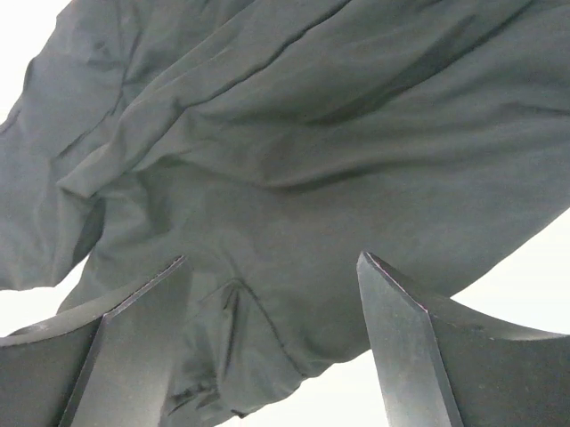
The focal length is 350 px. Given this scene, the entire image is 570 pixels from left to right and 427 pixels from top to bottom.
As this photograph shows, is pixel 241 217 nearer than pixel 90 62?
Yes

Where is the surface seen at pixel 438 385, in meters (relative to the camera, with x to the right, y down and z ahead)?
(0.031, 0.035, 0.072)

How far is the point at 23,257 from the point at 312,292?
0.482 metres

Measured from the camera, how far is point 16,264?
20.89 inches

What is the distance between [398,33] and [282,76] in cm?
7.3

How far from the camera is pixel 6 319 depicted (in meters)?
0.587

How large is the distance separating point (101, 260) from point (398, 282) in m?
0.355

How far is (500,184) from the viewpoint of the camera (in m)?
0.197

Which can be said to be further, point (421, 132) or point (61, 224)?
point (61, 224)

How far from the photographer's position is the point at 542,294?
7.72 inches

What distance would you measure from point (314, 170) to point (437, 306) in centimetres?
16.4

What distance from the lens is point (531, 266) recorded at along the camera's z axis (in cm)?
19.7

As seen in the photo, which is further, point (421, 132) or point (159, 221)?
point (159, 221)

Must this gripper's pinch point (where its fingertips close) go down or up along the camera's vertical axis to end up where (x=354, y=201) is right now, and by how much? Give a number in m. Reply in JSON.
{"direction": "up", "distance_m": 0.029}

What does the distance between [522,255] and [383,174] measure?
0.299 ft

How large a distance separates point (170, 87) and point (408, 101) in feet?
0.523

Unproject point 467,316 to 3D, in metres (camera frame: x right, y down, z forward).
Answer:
(0.042, 0.023, 0.081)

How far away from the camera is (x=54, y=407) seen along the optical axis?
6.4 centimetres

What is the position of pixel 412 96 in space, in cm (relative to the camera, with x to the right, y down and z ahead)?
(7.6, -7.2, 21.0)

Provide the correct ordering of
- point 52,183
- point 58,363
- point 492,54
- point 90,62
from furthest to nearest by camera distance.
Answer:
point 52,183 > point 90,62 > point 492,54 > point 58,363

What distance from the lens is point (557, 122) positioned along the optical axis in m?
0.180

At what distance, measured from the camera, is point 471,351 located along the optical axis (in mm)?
59

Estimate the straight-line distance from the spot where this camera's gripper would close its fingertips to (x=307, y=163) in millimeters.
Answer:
112

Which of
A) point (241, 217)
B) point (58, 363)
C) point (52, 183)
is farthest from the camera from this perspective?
point (52, 183)

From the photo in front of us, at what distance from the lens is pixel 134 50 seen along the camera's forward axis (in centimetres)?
33.2

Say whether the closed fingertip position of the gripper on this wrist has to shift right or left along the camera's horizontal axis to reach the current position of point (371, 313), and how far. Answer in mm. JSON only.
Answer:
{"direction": "right", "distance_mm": 36}

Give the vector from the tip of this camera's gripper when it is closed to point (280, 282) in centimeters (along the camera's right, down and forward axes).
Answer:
(0.0, 3.3, 12.8)
